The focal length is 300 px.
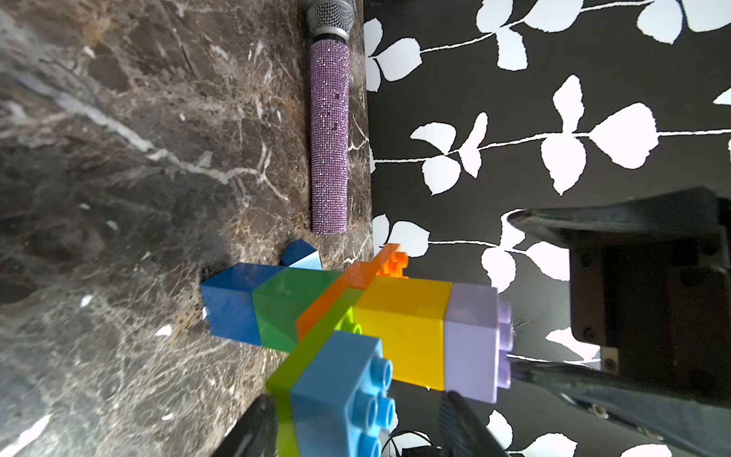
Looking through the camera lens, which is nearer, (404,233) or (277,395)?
(277,395)

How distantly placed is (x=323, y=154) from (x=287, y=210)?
7.2 centimetres

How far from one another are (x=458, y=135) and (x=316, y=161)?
430 mm

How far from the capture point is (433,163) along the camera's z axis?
0.663m

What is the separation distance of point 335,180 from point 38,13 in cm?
22.7

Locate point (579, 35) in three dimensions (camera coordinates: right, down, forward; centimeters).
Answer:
(39.3, -33.2, 58.0)

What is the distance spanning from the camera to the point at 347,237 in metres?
0.453

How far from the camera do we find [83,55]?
0.114 m

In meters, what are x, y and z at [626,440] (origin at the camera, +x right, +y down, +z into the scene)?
(0.530, 0.406, 0.636)

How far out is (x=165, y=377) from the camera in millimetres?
146

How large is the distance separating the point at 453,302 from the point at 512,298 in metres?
0.602

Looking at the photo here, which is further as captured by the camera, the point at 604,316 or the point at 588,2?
the point at 588,2

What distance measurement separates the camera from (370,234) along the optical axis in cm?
60.8

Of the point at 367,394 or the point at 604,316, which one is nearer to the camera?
the point at 367,394

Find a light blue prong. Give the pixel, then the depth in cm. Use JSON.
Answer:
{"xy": [366, 413], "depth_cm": 8.6}

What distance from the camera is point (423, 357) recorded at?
128mm

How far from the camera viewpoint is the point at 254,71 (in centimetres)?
22.8

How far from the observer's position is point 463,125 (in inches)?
25.24
